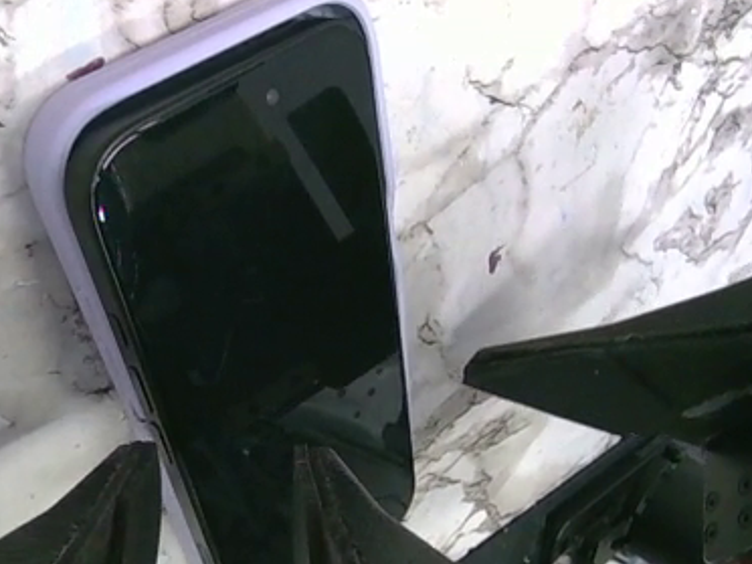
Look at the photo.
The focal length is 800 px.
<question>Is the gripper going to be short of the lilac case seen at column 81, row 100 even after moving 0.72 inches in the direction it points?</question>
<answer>yes</answer>
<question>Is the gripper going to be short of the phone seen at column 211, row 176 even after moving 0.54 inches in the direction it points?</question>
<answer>yes</answer>
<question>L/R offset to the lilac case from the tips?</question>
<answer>0.8 inches left</answer>
